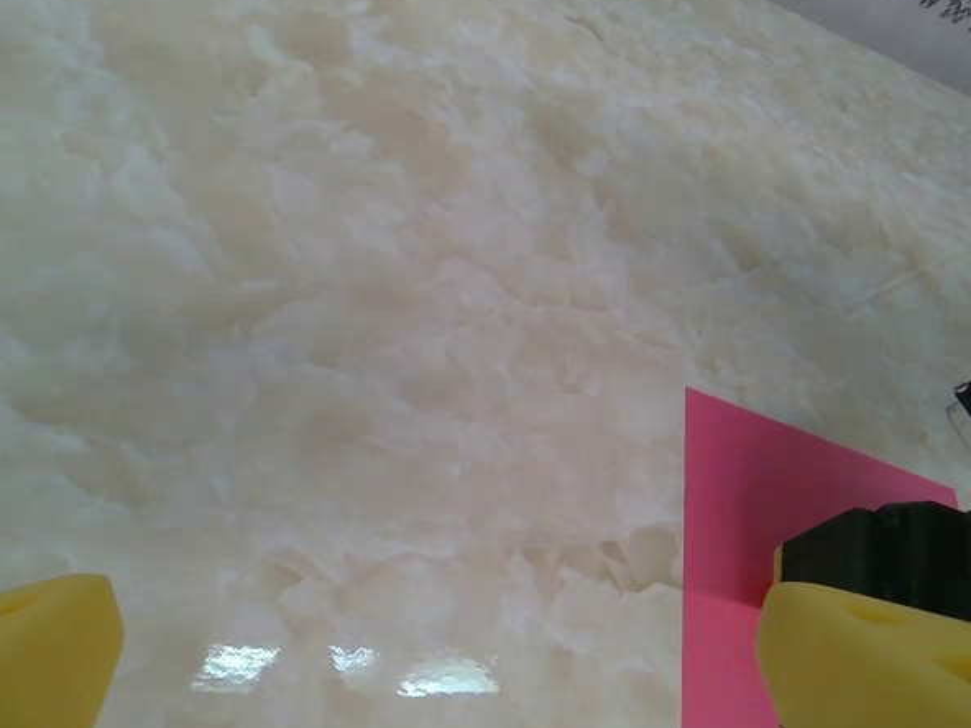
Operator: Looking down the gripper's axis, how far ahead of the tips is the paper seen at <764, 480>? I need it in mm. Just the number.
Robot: 188
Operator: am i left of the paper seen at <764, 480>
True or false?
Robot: True.
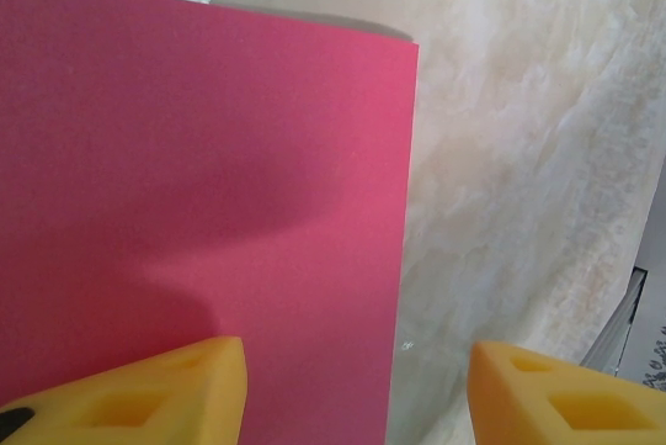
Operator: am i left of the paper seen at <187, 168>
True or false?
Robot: False.
